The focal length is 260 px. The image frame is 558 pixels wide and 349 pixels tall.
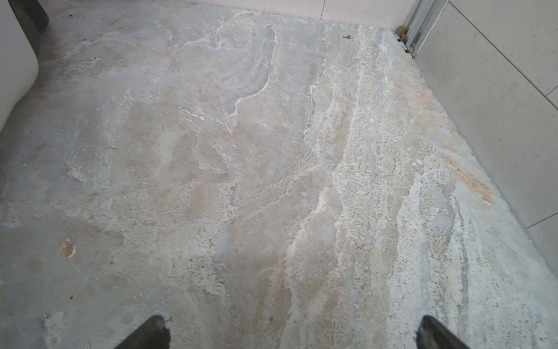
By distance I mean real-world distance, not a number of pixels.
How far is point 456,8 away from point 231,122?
14.22 inches

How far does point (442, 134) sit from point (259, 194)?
214 millimetres

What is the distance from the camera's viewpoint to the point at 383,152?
0.792 ft

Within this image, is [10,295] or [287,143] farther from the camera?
[287,143]

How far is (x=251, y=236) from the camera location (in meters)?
0.174

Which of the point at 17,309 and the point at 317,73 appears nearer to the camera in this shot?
the point at 17,309

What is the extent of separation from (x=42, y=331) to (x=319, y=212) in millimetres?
169

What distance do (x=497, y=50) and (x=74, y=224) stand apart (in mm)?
451

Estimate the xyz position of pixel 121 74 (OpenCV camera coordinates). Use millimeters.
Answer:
(-145, -85, 244)

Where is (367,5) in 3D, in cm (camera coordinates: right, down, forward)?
(13.9, -24.6, 40.7)

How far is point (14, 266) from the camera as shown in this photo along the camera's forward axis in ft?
0.470

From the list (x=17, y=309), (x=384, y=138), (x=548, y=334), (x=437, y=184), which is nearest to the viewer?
(x=17, y=309)

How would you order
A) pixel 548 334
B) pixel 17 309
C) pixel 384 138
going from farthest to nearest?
pixel 384 138, pixel 548 334, pixel 17 309

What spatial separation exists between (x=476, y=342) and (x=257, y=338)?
139mm

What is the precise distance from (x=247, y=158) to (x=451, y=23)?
0.367 metres

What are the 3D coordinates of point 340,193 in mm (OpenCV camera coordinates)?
(50, 16, 206)

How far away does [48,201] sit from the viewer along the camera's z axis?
0.548ft

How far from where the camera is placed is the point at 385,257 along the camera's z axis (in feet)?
0.592

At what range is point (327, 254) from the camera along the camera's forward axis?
6.87 inches

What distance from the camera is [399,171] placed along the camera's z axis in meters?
0.231

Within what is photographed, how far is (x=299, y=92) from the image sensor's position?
0.889 feet

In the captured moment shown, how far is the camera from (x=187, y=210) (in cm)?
17.7

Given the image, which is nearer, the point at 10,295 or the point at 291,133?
the point at 10,295
